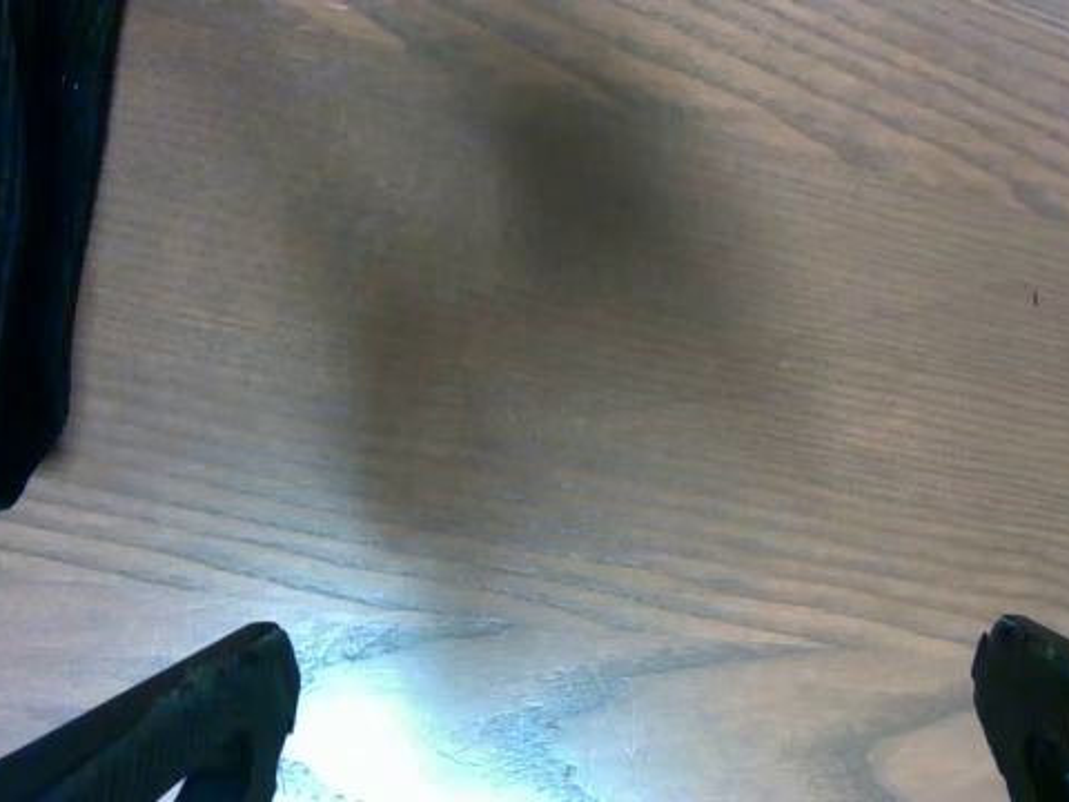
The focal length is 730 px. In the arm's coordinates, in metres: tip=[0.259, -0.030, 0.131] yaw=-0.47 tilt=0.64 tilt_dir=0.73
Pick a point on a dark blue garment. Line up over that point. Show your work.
Dark blue garment: pixel (16, 54)
Spot straight below the gripper: (515, 565)
Error right in the image ≈ -0.139 m
Error up in the image ≈ 0.136 m
Image right, in the arm's axes = (cos(yaw), sin(yaw)) = (cos(-0.47), sin(-0.47)) = (0.892, -0.453)
Image up, in the arm's axes = (-sin(yaw), cos(yaw)) = (0.453, 0.892)
Move = error right × image right + error up × image up = -0.139 × (0.892, -0.453) + 0.136 × (0.453, 0.892) = (-0.062, 0.184) m
Goal = tip + move = (0.259, -0.030) + (-0.062, 0.184) = (0.197, 0.154) m
Distance to move = √((-0.062)² + 0.184²) = 0.194 m
Lined up before the move (within 0.02 m)? 0.194 ≥ 0.02, so no
